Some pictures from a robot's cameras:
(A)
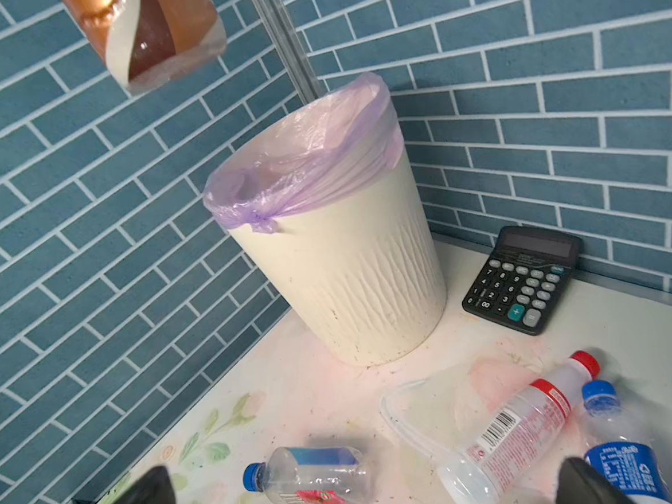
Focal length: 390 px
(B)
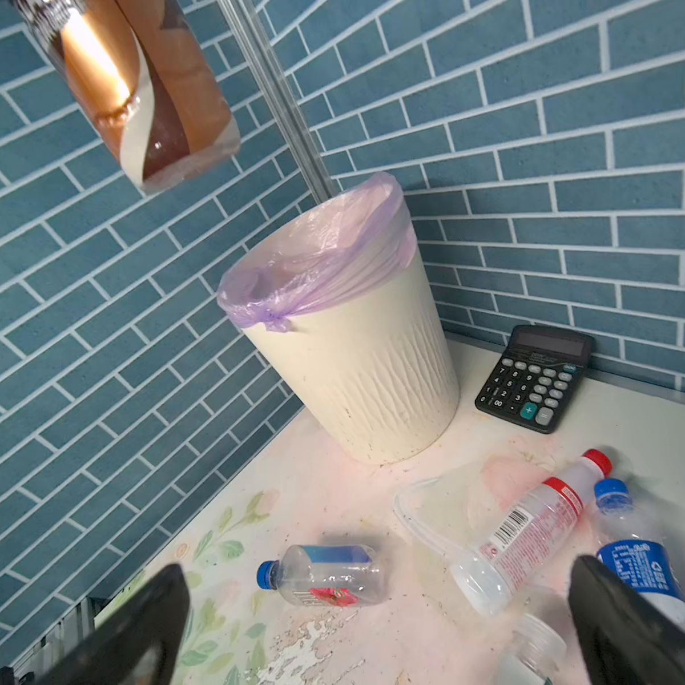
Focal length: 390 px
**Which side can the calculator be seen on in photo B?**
Right

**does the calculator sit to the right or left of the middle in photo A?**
Right

